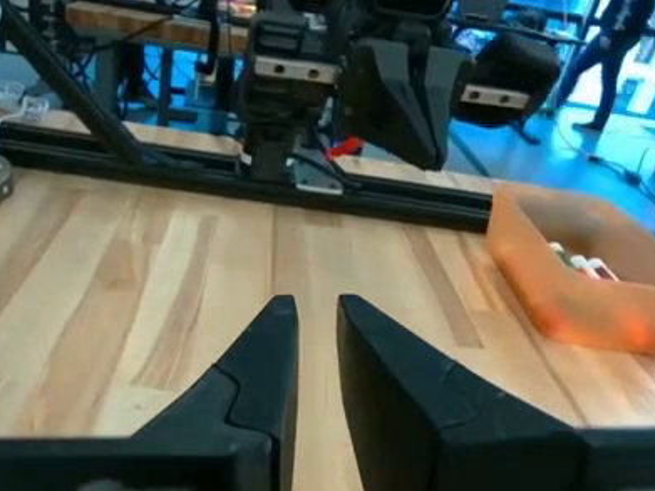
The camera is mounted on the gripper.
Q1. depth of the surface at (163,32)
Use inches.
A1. The depth is 55.7 inches.

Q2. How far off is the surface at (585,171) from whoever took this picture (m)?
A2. The surface at (585,171) sits about 3.721 meters away.

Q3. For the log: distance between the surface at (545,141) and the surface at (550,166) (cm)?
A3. Somewhere around 62.9 centimeters.

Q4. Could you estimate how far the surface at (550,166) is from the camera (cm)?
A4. It's about 365.3 centimeters away.

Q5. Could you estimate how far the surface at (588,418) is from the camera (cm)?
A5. Somewhere near 38.8 centimeters.

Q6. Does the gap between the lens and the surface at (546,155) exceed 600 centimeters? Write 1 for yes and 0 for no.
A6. 0

